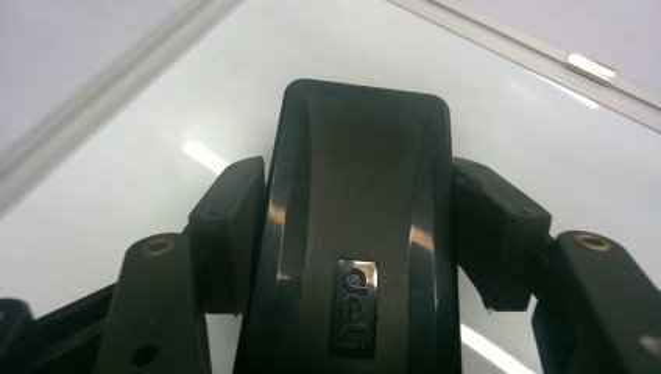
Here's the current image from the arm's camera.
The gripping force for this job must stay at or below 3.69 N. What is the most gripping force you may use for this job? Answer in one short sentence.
I may use at most 3.69 N of gripping force.

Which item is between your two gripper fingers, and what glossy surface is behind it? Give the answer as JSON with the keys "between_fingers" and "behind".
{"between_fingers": "black eraser", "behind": "whiteboard"}

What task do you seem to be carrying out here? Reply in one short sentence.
I seem to be gripping an eraser to pick it up or wipe a whiteboard.

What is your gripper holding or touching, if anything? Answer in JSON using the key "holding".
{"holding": "black deli eraser"}

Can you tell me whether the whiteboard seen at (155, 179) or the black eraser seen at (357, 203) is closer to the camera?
the black eraser

